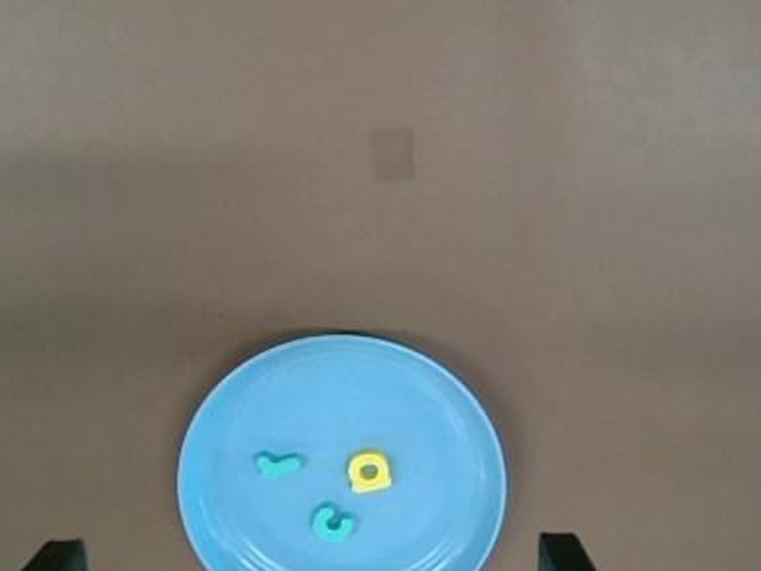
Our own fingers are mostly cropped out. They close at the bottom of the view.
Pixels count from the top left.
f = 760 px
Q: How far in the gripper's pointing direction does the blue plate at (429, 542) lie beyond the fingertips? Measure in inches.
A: 12.0 inches.
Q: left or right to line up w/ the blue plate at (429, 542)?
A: Right.
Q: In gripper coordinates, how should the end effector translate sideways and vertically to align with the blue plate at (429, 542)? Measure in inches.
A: Right: 2.0 inches, down: 5.5 inches.
